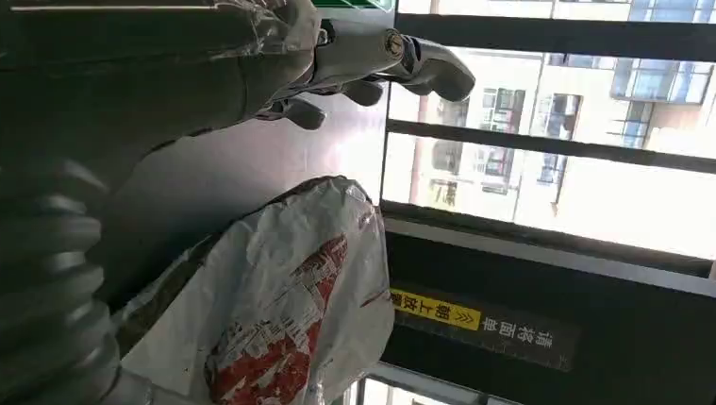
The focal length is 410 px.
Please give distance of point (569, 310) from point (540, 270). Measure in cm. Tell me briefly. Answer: Around 4.2 centimeters, point to point.
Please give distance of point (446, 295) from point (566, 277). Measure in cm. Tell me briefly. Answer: Around 10.6 centimeters, point to point.
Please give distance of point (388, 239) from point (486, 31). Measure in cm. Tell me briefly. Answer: Around 194.7 centimeters, point to point.
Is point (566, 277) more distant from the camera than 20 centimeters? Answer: Yes
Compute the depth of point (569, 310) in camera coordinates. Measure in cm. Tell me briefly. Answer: Estimated at 33.6 centimeters.
